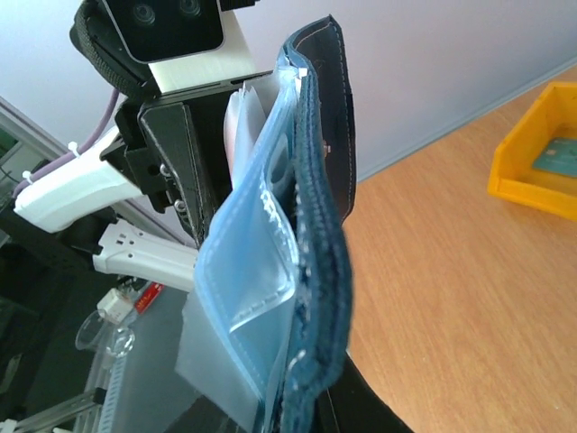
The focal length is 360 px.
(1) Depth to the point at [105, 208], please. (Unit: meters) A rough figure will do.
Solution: 0.46
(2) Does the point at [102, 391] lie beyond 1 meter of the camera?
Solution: nope
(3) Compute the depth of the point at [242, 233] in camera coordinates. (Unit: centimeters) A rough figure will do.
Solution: 7
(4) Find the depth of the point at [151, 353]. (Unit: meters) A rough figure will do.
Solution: 0.75
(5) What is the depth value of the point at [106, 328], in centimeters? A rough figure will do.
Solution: 79
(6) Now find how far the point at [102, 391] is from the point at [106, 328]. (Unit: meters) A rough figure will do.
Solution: 0.13
